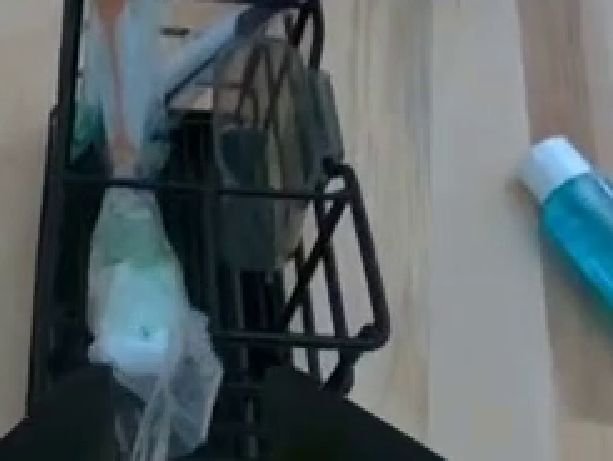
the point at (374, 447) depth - 8.2 cm
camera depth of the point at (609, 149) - 39.8 cm
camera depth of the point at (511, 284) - 33.4 cm
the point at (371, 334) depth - 17.5 cm
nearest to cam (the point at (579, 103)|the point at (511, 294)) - the point at (511, 294)
